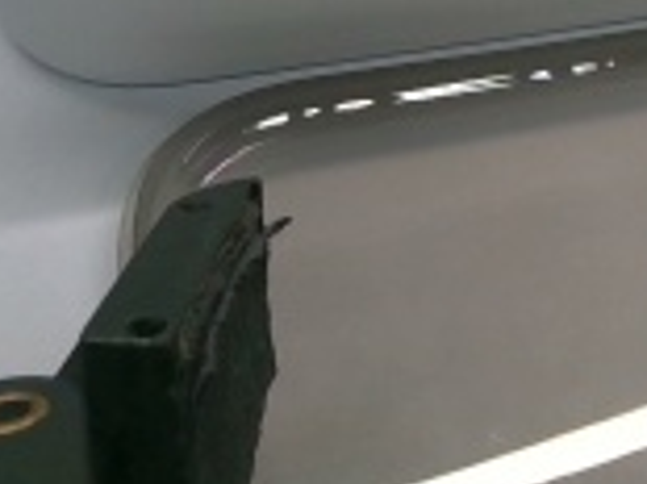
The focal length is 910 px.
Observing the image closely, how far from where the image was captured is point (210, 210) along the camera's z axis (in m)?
0.094

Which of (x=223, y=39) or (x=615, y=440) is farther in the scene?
(x=223, y=39)

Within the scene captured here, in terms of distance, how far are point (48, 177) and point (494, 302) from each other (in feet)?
0.271

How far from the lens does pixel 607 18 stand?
0.194 metres

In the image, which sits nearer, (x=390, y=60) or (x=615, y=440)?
(x=615, y=440)

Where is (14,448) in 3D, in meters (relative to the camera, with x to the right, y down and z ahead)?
(-0.021, 0.014, 0.065)

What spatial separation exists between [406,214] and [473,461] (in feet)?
0.156

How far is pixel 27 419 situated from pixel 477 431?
9.1 centimetres

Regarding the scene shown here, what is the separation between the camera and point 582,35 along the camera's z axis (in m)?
0.194

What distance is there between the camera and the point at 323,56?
0.590 feet

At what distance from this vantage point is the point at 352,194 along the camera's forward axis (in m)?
0.169

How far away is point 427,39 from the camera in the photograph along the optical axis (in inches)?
7.21

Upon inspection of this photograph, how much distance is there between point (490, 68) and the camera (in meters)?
0.187

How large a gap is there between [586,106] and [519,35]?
0.069 feet

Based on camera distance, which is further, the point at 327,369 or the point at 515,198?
the point at 515,198

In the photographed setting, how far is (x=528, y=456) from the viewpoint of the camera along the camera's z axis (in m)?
0.143

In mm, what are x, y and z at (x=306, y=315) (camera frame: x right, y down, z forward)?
(-2, 12, 154)

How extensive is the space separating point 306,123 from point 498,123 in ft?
0.129

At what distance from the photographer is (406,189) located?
17.1cm

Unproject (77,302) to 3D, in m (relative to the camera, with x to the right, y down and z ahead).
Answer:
(-0.040, 0.010, 0.152)
